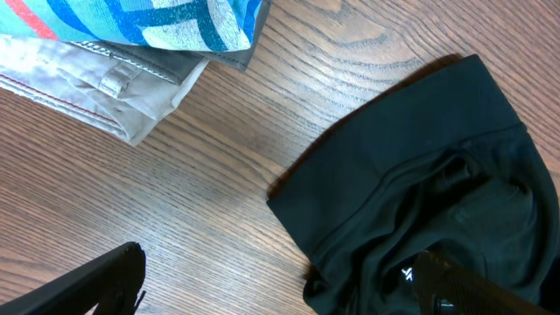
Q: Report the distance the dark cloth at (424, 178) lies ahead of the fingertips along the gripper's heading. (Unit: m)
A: 0.117 metres.
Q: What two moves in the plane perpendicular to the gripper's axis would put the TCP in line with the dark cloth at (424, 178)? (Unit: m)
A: 0.110 metres right, 0.037 metres down.
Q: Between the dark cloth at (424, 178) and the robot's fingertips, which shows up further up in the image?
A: The dark cloth at (424, 178).
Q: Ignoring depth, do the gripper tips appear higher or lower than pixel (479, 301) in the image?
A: Higher.
